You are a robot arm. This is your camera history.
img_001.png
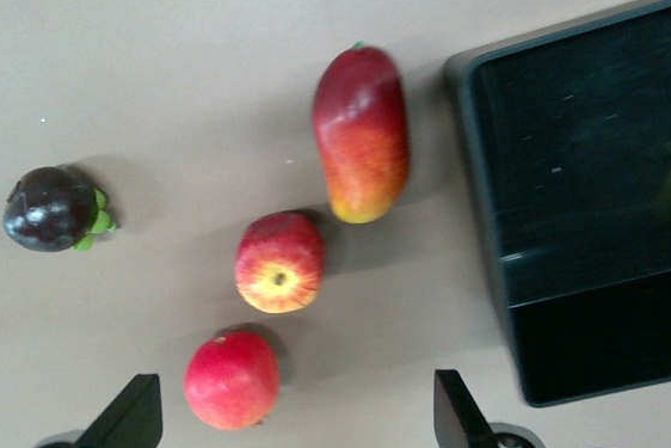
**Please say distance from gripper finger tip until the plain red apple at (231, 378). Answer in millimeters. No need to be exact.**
approximately 221 mm

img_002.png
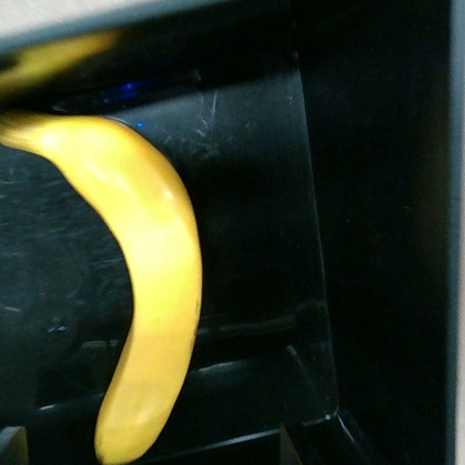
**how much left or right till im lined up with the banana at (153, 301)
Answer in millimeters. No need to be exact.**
3 mm to the left

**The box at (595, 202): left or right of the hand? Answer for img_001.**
right

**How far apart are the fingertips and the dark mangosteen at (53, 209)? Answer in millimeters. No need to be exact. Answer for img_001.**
approximately 250 mm

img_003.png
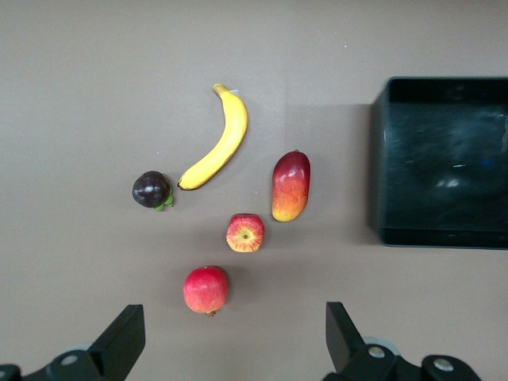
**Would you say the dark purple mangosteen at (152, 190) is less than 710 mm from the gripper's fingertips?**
yes

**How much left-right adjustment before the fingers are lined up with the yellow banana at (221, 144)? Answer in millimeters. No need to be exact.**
50 mm to the left

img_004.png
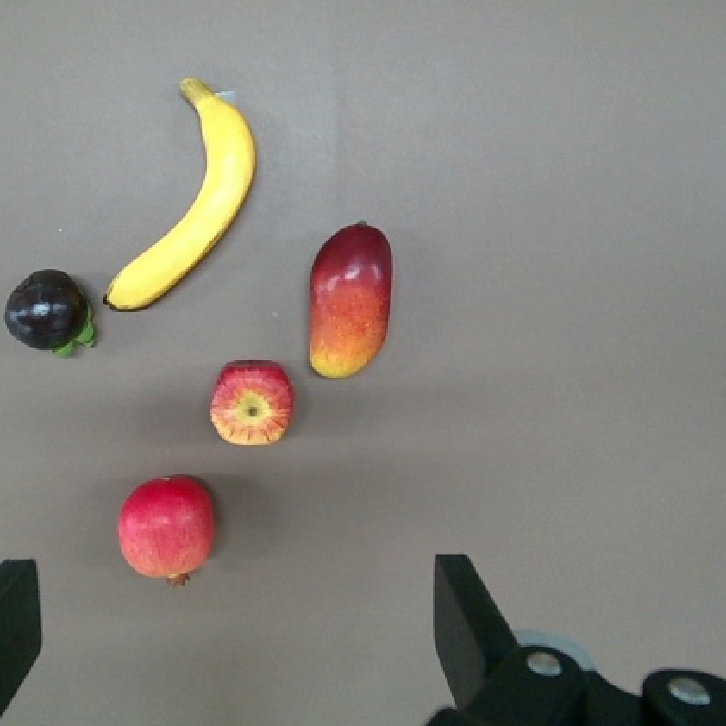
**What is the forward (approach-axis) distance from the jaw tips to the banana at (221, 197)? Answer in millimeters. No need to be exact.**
approximately 359 mm

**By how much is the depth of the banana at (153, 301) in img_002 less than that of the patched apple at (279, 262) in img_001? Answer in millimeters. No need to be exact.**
127 mm

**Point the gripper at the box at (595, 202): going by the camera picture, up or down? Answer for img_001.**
up

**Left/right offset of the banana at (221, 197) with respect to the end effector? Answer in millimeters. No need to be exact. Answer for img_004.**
37 mm to the left

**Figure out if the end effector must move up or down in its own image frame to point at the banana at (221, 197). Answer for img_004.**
up

